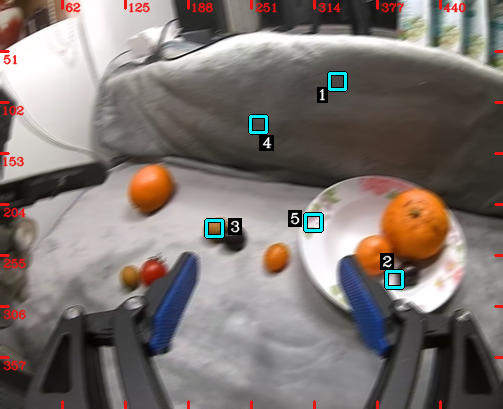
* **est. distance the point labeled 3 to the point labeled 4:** 135mm
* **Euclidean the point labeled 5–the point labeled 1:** 149mm
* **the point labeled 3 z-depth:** 263mm
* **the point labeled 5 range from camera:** 232mm
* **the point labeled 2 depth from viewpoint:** 187mm
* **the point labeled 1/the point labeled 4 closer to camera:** the point labeled 1
